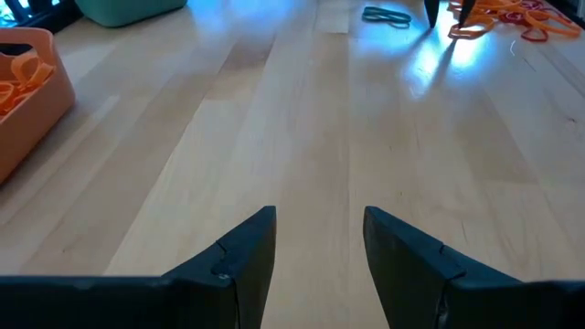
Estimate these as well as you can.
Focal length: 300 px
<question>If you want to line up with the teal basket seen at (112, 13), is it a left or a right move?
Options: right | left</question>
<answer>left</answer>
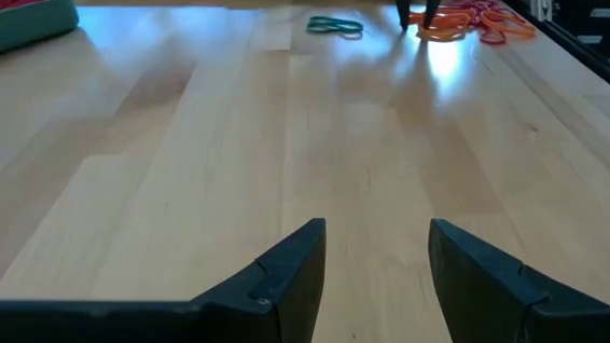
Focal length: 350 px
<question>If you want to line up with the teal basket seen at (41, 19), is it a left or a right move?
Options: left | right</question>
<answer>left</answer>
